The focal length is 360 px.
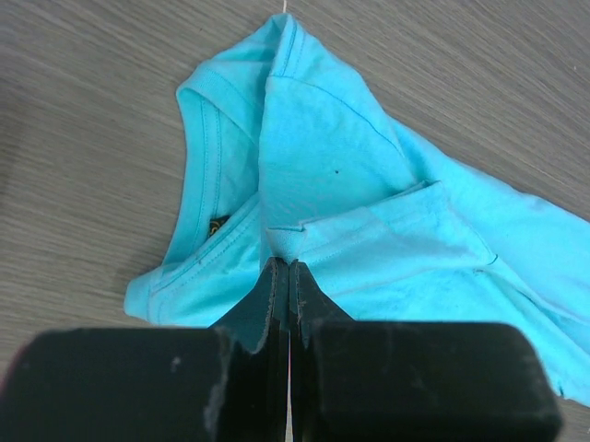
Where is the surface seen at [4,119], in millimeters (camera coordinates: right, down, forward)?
(-157, -56, 193)

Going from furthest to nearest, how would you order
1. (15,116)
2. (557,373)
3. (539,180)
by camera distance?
1. (557,373)
2. (539,180)
3. (15,116)

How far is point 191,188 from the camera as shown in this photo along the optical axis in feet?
0.754

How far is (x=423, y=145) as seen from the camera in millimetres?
279

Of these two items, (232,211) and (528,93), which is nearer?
(232,211)

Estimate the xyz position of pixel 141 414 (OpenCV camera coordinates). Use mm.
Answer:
(-13, 16, 29)

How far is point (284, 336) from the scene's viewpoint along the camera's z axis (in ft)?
0.238

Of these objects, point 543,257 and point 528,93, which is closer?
point 528,93

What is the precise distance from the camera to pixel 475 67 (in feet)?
0.988

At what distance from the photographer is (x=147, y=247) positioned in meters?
0.226

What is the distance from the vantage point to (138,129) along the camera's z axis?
217 millimetres

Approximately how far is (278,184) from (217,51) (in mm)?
93

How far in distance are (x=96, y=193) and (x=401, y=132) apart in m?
0.213

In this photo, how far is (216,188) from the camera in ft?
0.770

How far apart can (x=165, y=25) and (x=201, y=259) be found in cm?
14.4

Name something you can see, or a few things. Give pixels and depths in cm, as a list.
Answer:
- turquoise cloth [350, 176]: 26.2 cm

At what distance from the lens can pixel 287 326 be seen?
0.083 metres

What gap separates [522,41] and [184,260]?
13.32 inches
